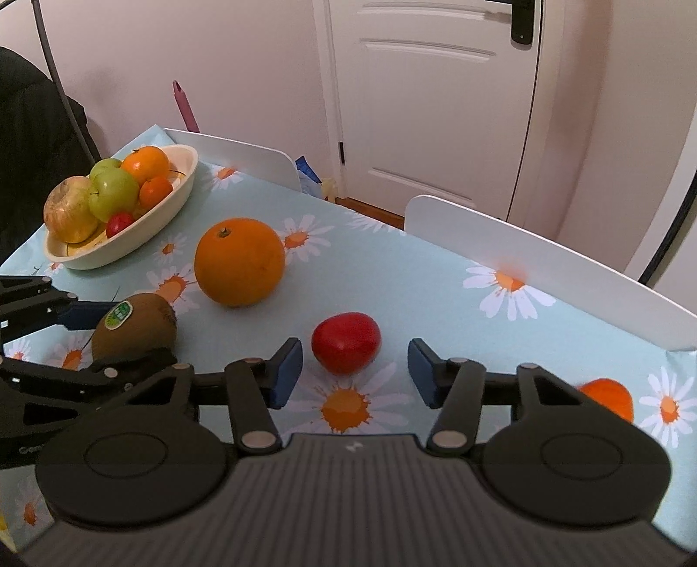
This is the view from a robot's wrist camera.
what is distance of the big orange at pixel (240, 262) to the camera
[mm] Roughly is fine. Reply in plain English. About 175 mm.
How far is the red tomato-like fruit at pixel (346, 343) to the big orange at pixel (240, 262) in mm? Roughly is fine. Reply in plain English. It comes to 75 mm.
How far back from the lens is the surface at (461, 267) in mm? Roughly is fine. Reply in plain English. About 206 mm from the camera.
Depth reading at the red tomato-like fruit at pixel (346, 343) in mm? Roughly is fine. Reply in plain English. It's about 152 mm away.
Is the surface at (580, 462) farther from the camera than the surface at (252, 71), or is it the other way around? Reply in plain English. The surface at (252, 71), I'd say.
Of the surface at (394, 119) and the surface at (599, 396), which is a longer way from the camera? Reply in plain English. It would be the surface at (394, 119).
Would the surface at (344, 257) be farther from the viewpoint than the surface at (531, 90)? no
